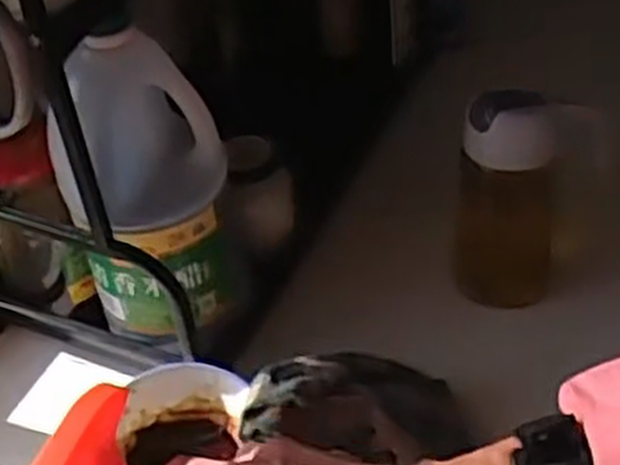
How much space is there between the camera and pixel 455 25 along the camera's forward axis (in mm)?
1070

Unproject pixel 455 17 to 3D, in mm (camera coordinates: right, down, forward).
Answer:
(167, -248, 1067)

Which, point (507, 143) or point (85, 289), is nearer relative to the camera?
point (507, 143)

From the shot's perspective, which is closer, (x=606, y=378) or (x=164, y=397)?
(x=606, y=378)

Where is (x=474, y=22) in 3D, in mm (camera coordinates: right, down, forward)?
(193, -247, 1089)

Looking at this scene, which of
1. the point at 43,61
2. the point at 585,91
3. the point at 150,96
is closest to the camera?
the point at 43,61

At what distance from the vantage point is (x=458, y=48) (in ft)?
3.609

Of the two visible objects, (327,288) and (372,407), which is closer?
(372,407)

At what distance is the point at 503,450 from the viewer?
41.0 cm

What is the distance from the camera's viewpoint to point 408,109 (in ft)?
3.719

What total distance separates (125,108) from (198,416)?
0.239 metres

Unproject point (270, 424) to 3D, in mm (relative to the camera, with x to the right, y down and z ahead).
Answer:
(-26, 125, 619)

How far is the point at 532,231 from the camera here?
2.604 feet

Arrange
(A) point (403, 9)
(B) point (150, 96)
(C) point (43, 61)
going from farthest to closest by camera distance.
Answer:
(A) point (403, 9) > (B) point (150, 96) > (C) point (43, 61)

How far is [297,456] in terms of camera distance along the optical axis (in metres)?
0.452

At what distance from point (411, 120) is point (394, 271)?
35.9cm

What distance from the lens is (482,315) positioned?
820 millimetres

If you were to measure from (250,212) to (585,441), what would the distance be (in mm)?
436

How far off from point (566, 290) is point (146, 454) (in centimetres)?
38.2

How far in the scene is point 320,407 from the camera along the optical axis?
2.089 ft

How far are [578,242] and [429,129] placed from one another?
0.367m

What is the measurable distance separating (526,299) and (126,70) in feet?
1.297

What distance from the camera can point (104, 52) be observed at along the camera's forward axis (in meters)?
0.610
